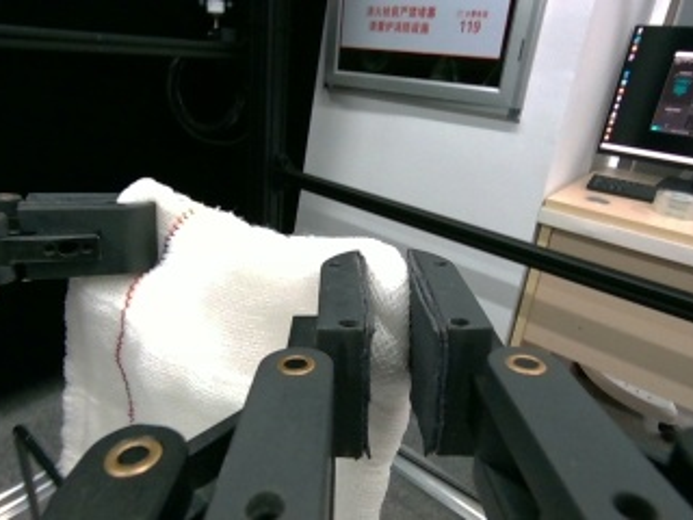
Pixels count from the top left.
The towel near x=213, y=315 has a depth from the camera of 156 millimeters.
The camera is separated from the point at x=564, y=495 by 48 millimeters.
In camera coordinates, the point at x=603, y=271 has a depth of 843 millimeters.
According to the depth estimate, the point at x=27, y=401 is 1413 millimeters from the camera.
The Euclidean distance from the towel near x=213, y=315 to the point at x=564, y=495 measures 127 millimeters.
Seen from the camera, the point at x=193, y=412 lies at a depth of 154 millimeters.
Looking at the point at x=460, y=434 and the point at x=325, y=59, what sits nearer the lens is the point at x=460, y=434.
